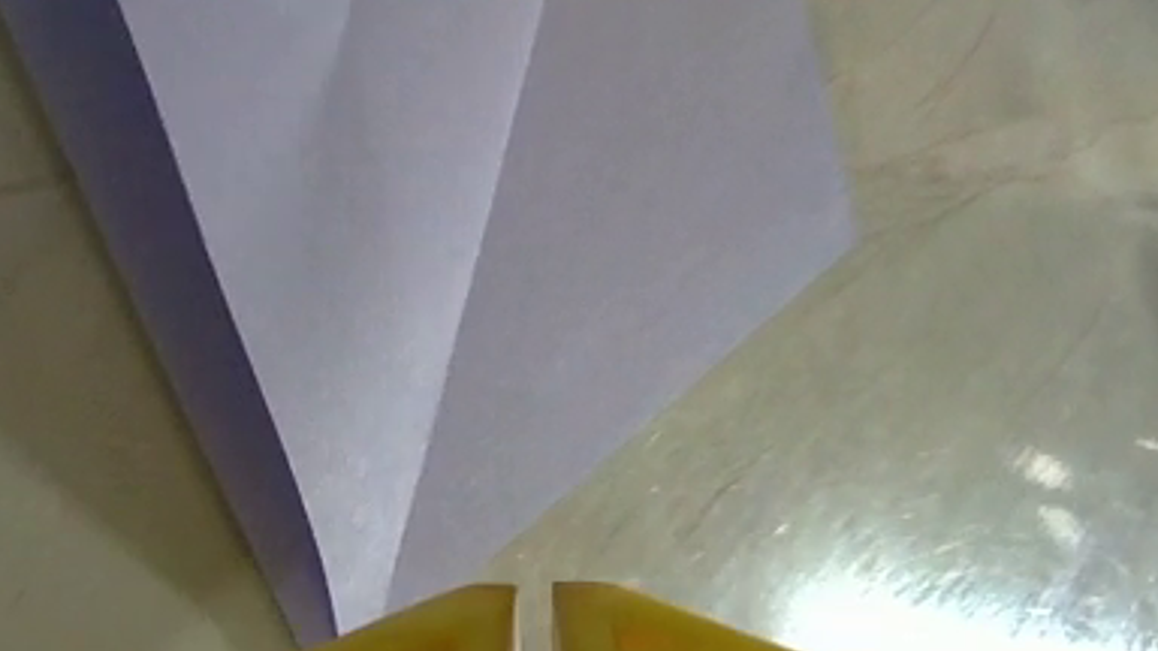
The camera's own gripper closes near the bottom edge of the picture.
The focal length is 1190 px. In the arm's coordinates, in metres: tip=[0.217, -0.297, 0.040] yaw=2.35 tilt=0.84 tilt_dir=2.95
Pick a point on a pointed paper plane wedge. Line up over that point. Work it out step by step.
Pointed paper plane wedge: at (393, 76)
Going straight down, the gripper lands at: (354, 571)
Error right in the picture ≈ 0.004 m
Error up in the picture ≈ 0.047 m
Picture right, in the arm's axes = (cos(yaw), sin(yaw)) = (cos(2.35), sin(2.35)) = (-0.703, 0.711)
Picture up, in the arm's axes = (-sin(yaw), cos(yaw)) = (-0.711, -0.703)
Move = error right × picture right + error up × picture up = 0.004 × (-0.703, 0.711) + 0.047 × (-0.711, -0.703) = (-0.036, -0.030) m
Goal = tip + move = (0.217, -0.297) + (-0.036, -0.030) = (0.181, -0.327) m
Distance to move = √((-0.036)² + (-0.030)²) = 0.047 m
Lined up before the move (within 0.02 m)? 0.047 ≥ 0.02, so no
